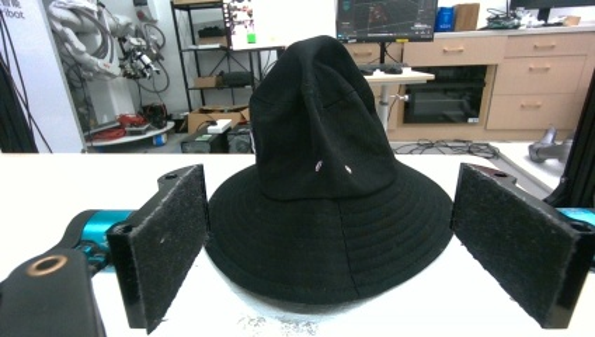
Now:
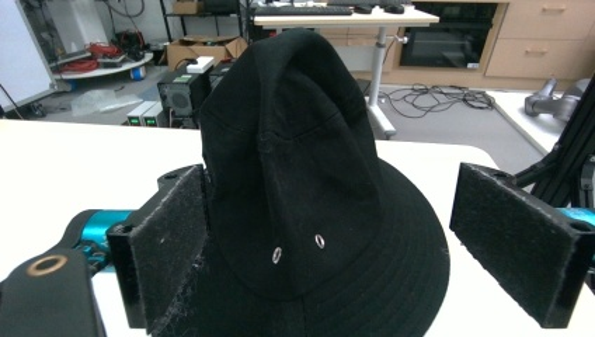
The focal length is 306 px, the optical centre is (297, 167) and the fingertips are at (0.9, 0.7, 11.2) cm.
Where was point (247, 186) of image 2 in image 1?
[289, 142]
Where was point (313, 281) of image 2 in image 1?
[347, 192]
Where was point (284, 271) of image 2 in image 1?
[325, 174]
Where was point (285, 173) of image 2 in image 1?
[322, 122]
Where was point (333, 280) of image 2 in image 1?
[361, 200]
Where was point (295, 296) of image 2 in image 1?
[333, 197]
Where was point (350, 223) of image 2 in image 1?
[370, 168]
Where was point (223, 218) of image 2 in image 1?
[270, 172]
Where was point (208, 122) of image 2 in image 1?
[255, 106]
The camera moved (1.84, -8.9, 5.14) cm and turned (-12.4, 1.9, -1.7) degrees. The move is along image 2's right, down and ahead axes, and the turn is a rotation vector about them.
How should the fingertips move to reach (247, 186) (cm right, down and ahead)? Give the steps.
Same point in image 1: (289, 142)
Lens distortion: small
Without the rotation = (289, 142) rotated by (12.4, -1.9, 1.7) degrees = (280, 73)
Shift in y = 73 - 186 = -113 px
Pixels from centre = 73 - 167 = -94 px
Depth = (focal length × move down - pixels from centre × move ahead) / shift = (306 × (-8.9) - (-94) × 5.14) / (-113) = (-2723.4 - (-483.16)) / (-113) = -2240.24 / (-113) = 19.8 cm
Right of the camera = (x - centre x) × depth / focal length = (247 - 297) × 19.8 / 306 = -3.2 cm
Down from the camera = (y - centre y) × depth / focal length = (186 - 167) × 19.8 / 306 = 1.2 cm
From the fingertips = (right, down, depth) - fingertips = (-3.2, 1.2, 19.8) - (0.9, 0.7, 11.2) = (-4.1, 0.5, 8.6) cm
Would the fingertips close on that exact spot? no
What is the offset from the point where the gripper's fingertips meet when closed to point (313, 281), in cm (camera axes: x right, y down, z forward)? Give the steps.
Same point in image 1: (347, 192)
Lens distortion: small
Without the rotation = (347, 192) rotated by (12.4, -1.9, 1.7) degrees = (337, 127)
Shift in y = 127 - 281 = -154 px
Pixels from centre = 127 - 167 = -40 px
Depth = (focal length × move down - pixels from centre × move ahead) / shift = (306 × (-8.9) - (-40) × 5.14) / (-154) = (-2723.4 - (-205.6)) / (-154) = -2517.8 / (-154) = 16.3 cm
Right of the camera = (x - centre x) × depth / focal length = (313 - 297) × 16.3 / 306 = 0.9 cm
Down from the camera = (y - centre y) × depth / focal length = (281 - 167) × 16.3 / 306 = 6.1 cm
From the fingertips = (right, down, depth) - fingertips = (0.9, 6.1, 16.3) - (0.9, 0.7, 11.2) = (0.0, 5.4, 5.1) cm
Would the fingertips close on that exact spot? no
